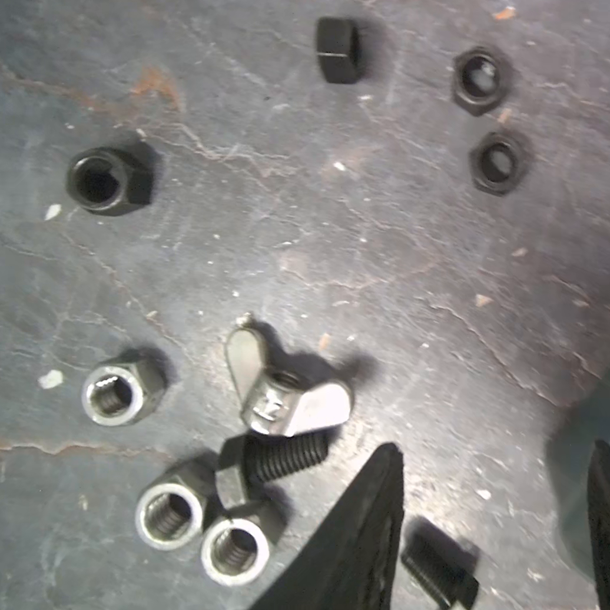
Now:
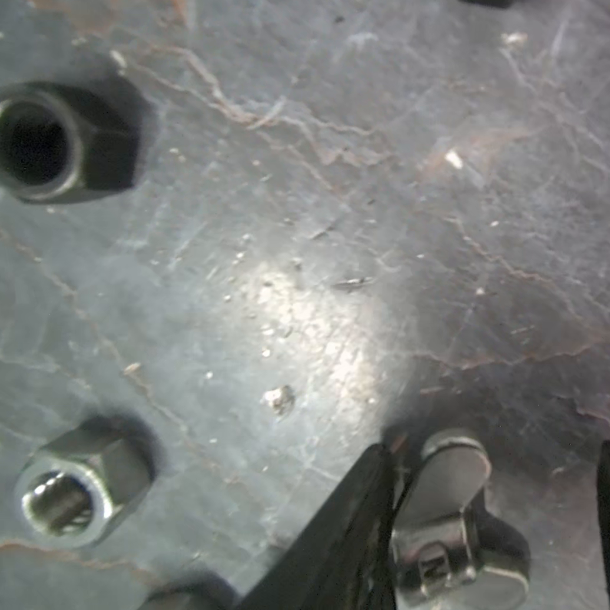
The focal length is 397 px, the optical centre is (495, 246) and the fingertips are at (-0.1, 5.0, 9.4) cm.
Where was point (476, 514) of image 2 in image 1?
[376, 380]
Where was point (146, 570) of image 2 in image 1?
[163, 452]
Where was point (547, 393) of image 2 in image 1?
[411, 297]
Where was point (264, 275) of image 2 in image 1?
[231, 246]
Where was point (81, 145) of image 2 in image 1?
[126, 177]
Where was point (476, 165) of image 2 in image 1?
[352, 168]
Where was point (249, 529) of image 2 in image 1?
[230, 413]
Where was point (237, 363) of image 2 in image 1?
[218, 303]
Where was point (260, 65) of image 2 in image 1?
[223, 127]
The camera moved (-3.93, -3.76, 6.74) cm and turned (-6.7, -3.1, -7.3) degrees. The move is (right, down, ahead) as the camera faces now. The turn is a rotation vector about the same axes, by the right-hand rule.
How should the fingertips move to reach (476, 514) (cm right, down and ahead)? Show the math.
In image 1: (376, 380)
Lens distortion: small
Corrected for the turn = (376, 380) rotated by (6.7, 3.1, 7.3) degrees = (390, 315)
Disparity in y = 315 - 514 = -199 px
Pixels from centre = 315 - 246 = 69 px
Depth = (focal length × move down - pixels from centre × move ahead) / disparity = (397 × (-3.76) - 69 × 6.74) / (-199) = (-1492.72 - 465.06) / (-199) = -1957.78 / (-199) = 9.8 cm
Right of the camera ≈ -0.5 cm
Down from the camera ≈ 6.2 cm
From the fingertips = (right, down, depth) - fingertips = (-0.5, 6.2, 9.8) - (-0.1, 5.0, 9.4) = (-0.4, 1.2, 0.4) cm
Between the fingers? maybe
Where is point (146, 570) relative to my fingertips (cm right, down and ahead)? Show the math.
In image 1: (163, 452)
Lens distortion: small
Corrected for the turn = (163, 452) rotated by (6.7, 3.1, 7.3) degrees = (193, 351)
Disparity in y = 351 - 570 = -219 px
Pixels from centre = 351 - 246 = 105 px
Depth = (focal length × move down - pixels from centre × move ahead) / disparity = (397 × (-3.76) - 105 × 6.74) / (-219) = (-1492.72 - 707.7) / (-219) = -2200.42 / (-219) = 10.0 cm
Right of the camera ≈ -8.8 cm
Down from the camera ≈ 7.7 cm
From the fingertips = (right, down, depth) - fingertips = (-8.8, 7.7, 10.0) - (-0.1, 5.0, 9.4) = (-8.7, 2.7, 0.6) cm
Between the fingers? no
